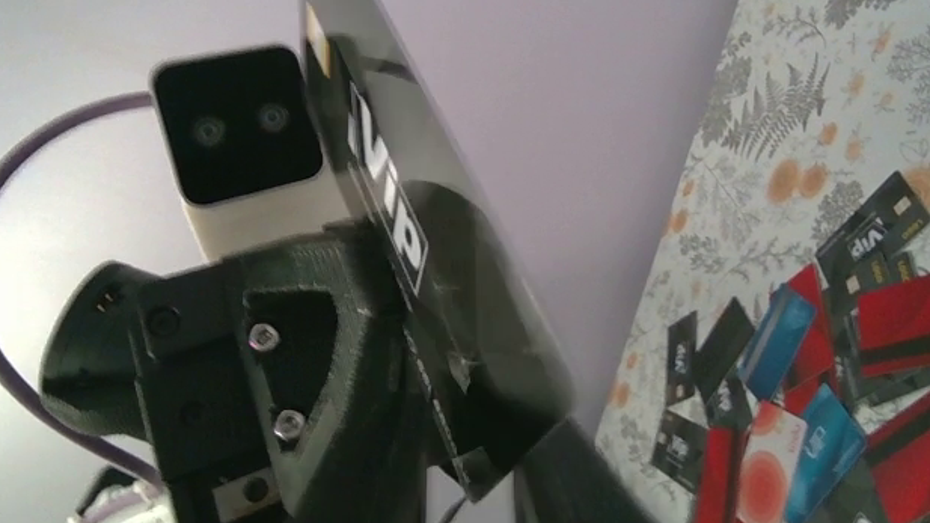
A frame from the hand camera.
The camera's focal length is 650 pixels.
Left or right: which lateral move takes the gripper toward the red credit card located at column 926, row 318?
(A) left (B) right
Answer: (B) right
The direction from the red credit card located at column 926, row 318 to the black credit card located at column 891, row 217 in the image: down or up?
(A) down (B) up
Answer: (B) up
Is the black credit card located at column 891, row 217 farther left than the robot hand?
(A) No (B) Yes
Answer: (A) No
